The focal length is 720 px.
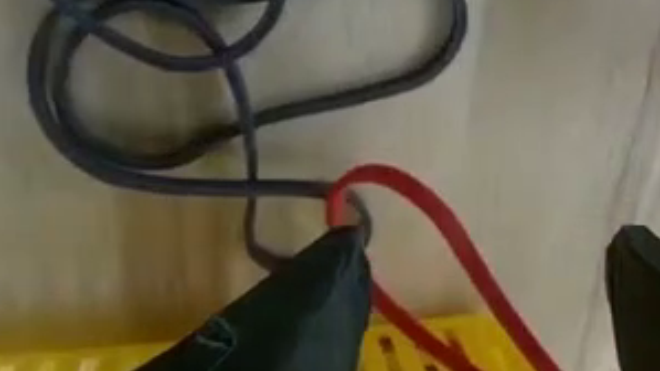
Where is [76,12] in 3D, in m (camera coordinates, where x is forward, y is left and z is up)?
(0.110, 0.037, 0.026)

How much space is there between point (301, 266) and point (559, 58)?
2.60 inches

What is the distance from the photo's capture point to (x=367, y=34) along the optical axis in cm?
11.9

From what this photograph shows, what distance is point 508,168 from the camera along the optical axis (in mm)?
139

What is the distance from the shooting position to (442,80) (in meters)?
0.126

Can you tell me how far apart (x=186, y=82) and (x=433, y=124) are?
1.72 inches

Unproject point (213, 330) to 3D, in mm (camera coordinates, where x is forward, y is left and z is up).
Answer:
(74, 11, -14)

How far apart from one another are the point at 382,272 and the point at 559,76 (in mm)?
54

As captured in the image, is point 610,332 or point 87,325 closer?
point 87,325

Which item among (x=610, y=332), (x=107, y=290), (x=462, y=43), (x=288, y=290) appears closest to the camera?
(x=288, y=290)

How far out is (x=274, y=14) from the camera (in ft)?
0.366

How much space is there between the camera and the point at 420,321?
155mm

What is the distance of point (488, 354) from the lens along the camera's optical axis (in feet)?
0.484

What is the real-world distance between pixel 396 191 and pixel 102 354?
0.064 metres

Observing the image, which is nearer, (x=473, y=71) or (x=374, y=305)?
(x=473, y=71)

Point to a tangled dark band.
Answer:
(204, 36)

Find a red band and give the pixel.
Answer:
[411,188]

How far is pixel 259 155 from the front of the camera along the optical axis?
0.129 m

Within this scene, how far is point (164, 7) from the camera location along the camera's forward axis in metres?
0.112
